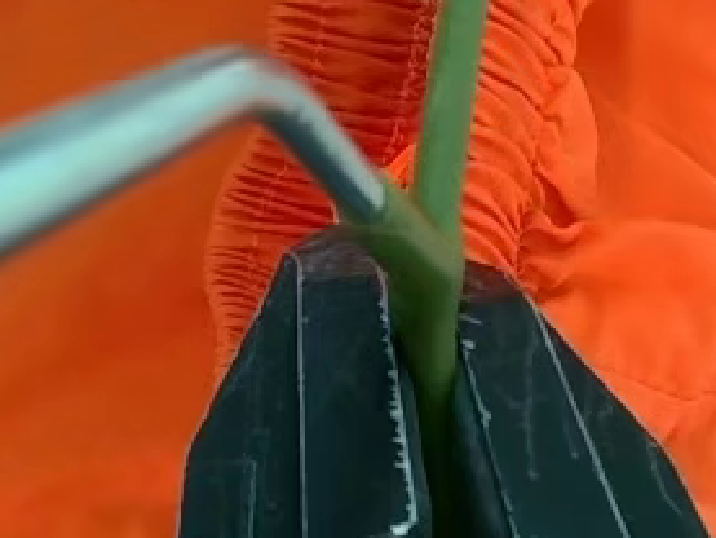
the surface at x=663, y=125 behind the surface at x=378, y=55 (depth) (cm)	5.8
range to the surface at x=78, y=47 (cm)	24.0
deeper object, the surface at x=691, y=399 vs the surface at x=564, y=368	surface at x=691, y=399
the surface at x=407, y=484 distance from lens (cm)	6.2
